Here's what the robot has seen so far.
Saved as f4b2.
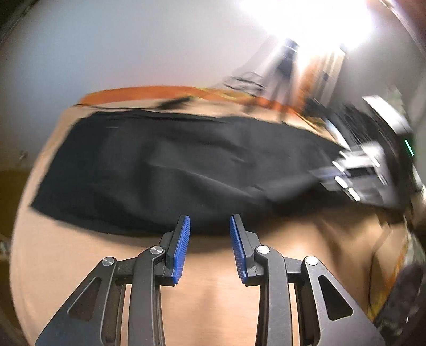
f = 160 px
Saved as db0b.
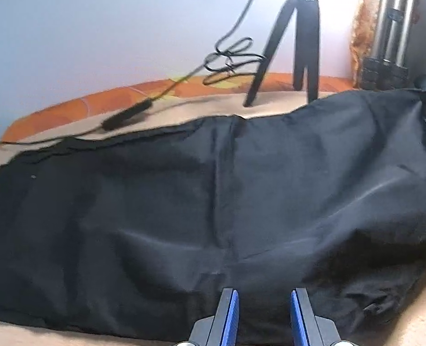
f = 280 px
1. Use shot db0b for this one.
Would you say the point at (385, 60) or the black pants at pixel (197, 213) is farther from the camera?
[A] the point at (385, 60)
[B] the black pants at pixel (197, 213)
[A] the point at (385, 60)
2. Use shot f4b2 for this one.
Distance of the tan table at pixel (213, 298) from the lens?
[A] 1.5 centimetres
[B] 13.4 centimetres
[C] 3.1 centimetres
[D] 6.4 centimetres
[B] 13.4 centimetres
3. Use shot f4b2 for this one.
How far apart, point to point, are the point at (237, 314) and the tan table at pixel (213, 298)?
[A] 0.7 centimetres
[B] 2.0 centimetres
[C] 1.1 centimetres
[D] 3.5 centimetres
[D] 3.5 centimetres
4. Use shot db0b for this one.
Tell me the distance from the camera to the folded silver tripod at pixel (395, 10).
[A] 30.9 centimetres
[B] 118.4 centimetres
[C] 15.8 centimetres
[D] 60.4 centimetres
[A] 30.9 centimetres
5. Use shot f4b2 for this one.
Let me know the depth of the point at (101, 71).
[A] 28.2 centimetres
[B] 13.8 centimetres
[A] 28.2 centimetres
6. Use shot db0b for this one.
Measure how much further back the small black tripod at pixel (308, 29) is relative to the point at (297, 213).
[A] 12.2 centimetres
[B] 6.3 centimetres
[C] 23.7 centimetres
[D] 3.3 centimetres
[B] 6.3 centimetres
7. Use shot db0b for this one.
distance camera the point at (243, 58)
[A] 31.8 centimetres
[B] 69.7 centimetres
[A] 31.8 centimetres
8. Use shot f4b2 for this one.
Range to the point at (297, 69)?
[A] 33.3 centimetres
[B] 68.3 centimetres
[A] 33.3 centimetres
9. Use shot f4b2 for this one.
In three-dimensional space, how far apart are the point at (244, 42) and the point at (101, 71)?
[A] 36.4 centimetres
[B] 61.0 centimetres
[A] 36.4 centimetres
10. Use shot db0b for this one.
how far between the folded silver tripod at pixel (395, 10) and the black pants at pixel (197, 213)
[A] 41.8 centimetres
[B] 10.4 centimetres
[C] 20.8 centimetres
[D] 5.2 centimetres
[A] 41.8 centimetres
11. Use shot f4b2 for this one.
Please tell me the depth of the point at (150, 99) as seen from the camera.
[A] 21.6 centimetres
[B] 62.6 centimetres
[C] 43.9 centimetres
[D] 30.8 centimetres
[D] 30.8 centimetres
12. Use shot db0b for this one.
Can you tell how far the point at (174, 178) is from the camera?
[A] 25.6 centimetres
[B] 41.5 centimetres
[A] 25.6 centimetres
